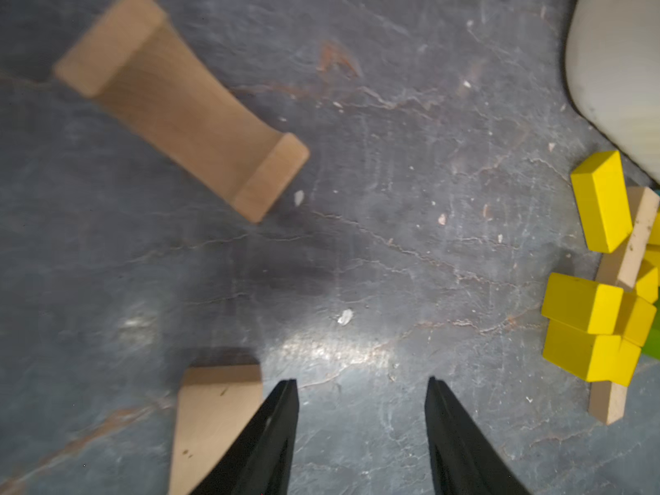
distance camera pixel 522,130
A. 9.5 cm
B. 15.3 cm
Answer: B. 15.3 cm
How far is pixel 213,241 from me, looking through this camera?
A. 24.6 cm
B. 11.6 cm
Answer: B. 11.6 cm
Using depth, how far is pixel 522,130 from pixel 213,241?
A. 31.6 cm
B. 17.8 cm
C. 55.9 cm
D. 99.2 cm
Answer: B. 17.8 cm
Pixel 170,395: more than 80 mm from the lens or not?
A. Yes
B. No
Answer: A. Yes
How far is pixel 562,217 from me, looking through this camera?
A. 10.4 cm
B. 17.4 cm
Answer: B. 17.4 cm
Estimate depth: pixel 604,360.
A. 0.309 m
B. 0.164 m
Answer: B. 0.164 m
